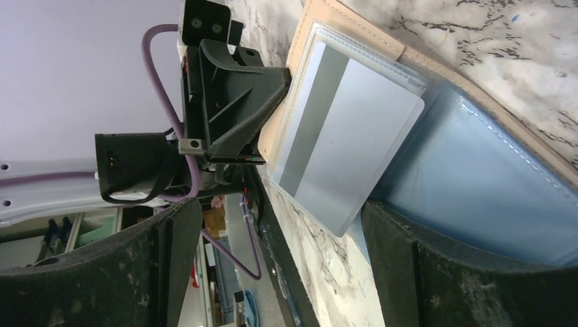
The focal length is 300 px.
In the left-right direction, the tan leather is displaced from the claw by four centimetres right.
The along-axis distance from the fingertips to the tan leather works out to two centimetres.
